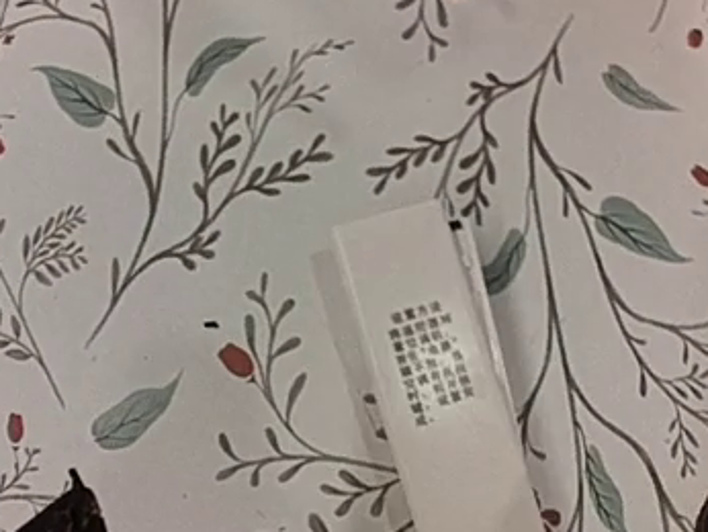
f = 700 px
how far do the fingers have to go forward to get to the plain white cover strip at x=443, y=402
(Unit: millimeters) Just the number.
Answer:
53
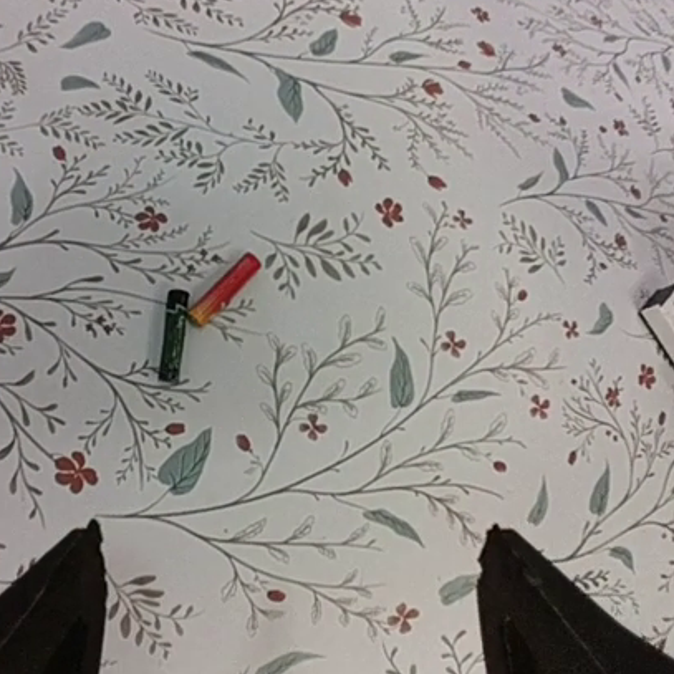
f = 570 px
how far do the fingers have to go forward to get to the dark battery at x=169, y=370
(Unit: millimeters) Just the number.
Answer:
139
